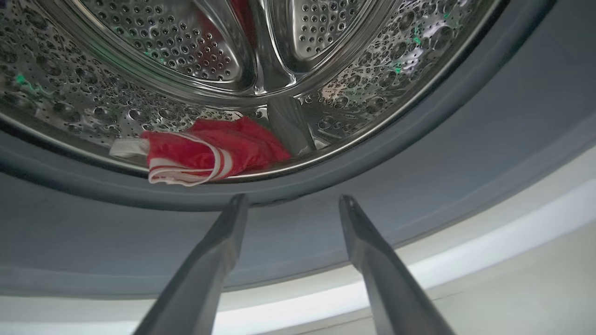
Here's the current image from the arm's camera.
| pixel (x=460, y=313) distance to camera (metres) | 0.356 |
